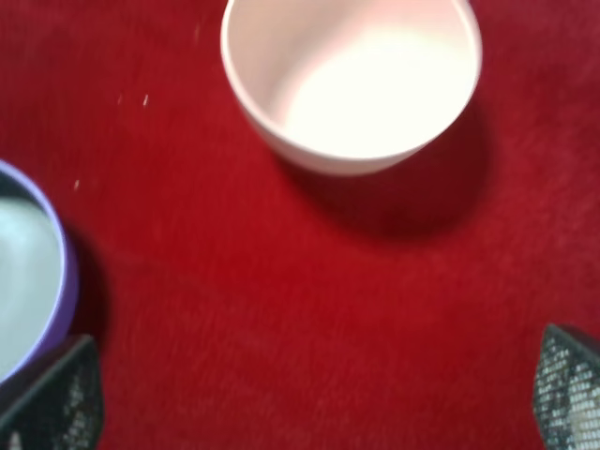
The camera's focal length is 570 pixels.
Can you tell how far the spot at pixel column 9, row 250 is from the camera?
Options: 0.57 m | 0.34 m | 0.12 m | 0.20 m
0.34 m
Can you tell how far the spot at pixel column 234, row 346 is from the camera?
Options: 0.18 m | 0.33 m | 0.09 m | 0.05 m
0.33 m
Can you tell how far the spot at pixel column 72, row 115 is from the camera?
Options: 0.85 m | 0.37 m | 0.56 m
0.37 m
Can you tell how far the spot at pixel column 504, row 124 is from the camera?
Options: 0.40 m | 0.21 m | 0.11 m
0.40 m
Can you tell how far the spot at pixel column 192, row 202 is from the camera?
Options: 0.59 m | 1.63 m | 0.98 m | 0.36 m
0.36 m
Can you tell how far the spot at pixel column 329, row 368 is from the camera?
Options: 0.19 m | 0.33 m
0.33 m
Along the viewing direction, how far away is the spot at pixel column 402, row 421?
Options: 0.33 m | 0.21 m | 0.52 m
0.33 m
